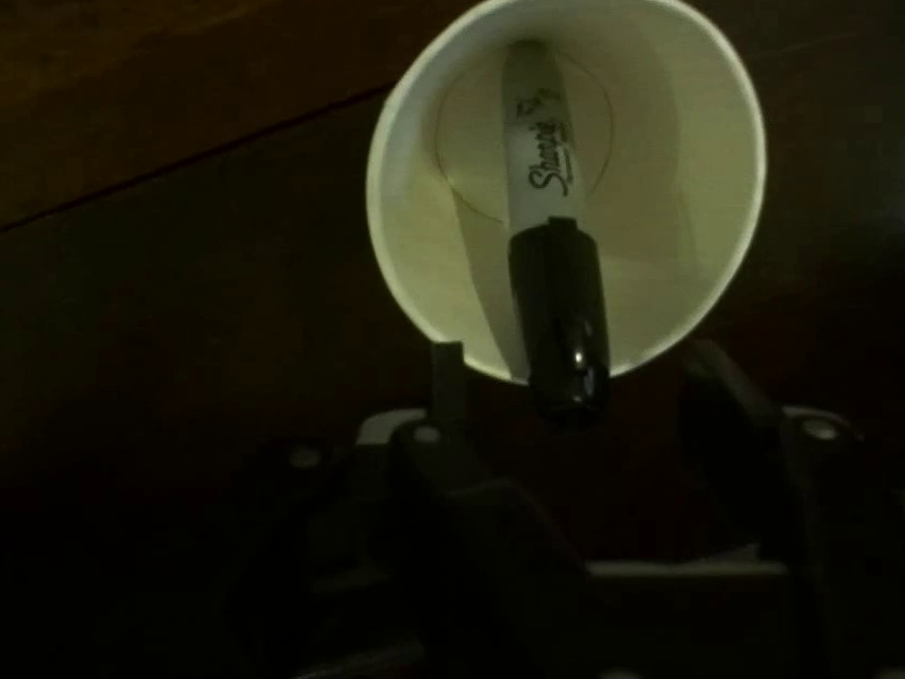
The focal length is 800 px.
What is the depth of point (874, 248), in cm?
29.0
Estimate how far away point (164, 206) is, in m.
0.290
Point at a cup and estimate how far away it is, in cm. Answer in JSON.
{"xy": [660, 90], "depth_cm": 21.1}
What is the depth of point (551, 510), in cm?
32.8
